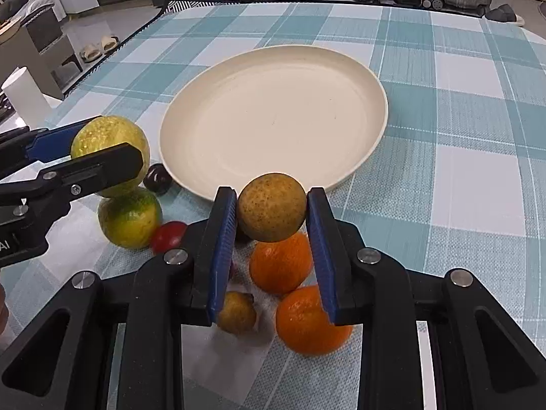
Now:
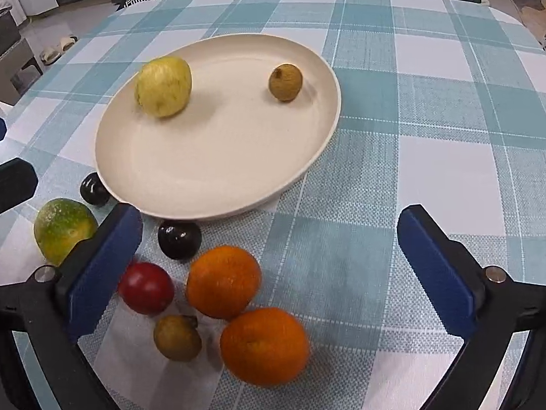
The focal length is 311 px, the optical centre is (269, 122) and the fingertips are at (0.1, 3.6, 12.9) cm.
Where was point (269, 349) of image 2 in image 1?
[319, 321]
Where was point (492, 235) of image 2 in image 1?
[514, 235]
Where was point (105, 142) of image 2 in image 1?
[170, 136]
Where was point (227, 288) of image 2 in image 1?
[289, 264]
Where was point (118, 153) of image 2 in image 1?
[181, 146]
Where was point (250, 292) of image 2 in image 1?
[306, 270]
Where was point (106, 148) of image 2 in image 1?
[170, 141]
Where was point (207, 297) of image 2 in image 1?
[269, 272]
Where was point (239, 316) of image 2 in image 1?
[294, 291]
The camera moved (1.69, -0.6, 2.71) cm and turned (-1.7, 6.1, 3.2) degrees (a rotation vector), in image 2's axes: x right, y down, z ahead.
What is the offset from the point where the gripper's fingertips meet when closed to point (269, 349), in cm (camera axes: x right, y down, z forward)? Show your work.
Match in image 1: (319, 321)
Lens distortion: too large to triangulate
Depth by eye ≈ 10.6 cm
Right of the camera ≈ 0.0 cm
Down from the camera ≈ 9.6 cm
Offset = (right, down, depth) - fingertips = (0.0, 9.6, 10.6) - (0.1, 3.6, 12.9) = (-0.1, 6.0, -2.3) cm
Between the fingers? no
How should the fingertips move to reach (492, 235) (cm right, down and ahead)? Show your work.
Match in image 1: (514, 235)
Lens distortion: large, but it mostly cancels out here
Without the rotation = (514, 235) rotated by (1.7, -6.1, -3.2) degrees = (467, 205)
Disparity in y = 205 - 235 = -30 px
Pixels from centre = 205 - 122 = 83 px
Depth = (focal length * move down - pixels from centre * move ahead) / disparity = (311 * (-0.6) - 83 * 2.71) / (-30) = (-186.6 - 224.93) / (-30) = -411.53 / (-30) = 13.7 cm
Right of the camera ≈ 12.9 cm
Down from the camera ≈ 6.5 cm
Offset = (right, down, depth) - fingertips = (12.9, 6.5, 13.7) - (0.1, 3.6, 12.9) = (12.8, 2.9, 0.8) cm
Between the fingers? no
